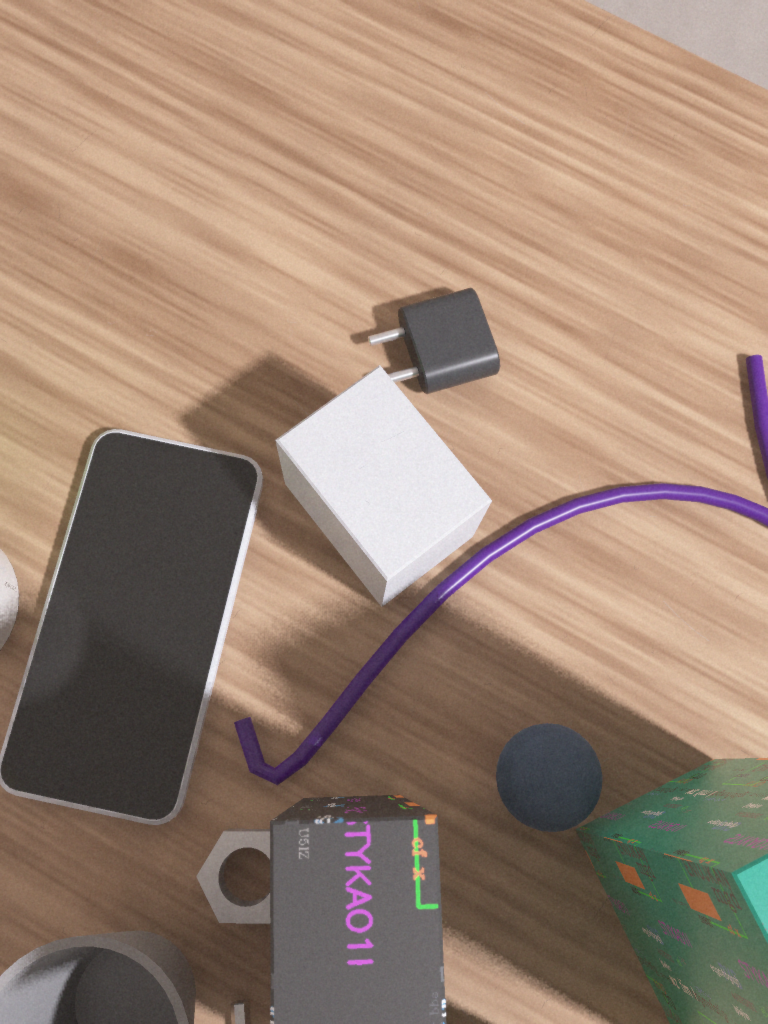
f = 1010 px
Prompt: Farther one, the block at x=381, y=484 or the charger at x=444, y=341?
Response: charger

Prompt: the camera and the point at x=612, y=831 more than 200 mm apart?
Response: Yes

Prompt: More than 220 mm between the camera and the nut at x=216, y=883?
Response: Yes

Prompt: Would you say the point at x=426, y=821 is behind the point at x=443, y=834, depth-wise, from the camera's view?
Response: No

